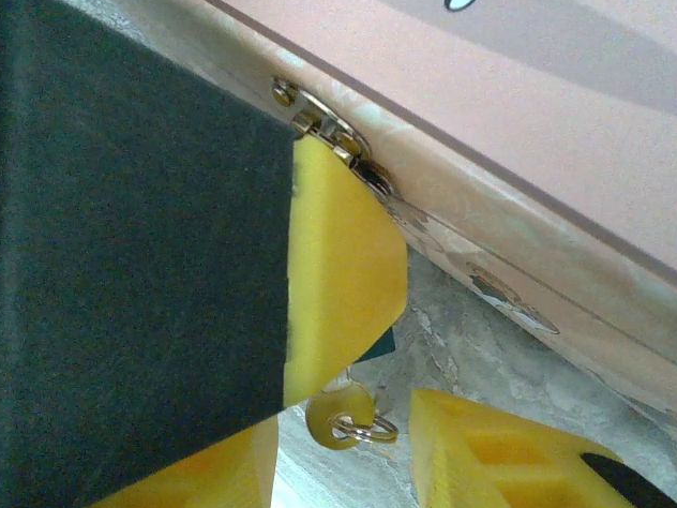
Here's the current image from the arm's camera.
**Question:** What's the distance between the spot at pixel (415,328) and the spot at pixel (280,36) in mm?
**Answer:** About 111mm.

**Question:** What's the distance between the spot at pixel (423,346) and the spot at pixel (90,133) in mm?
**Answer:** About 126mm.

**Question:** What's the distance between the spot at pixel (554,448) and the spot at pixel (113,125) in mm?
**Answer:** About 76mm.

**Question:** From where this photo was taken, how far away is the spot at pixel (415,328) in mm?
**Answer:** About 149mm.

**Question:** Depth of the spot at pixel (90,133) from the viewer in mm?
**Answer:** About 45mm.

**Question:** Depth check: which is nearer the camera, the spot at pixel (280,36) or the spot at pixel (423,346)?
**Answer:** The spot at pixel (280,36).

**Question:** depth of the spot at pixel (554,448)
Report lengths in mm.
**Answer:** About 65mm.

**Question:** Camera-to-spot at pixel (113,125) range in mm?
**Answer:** About 46mm.

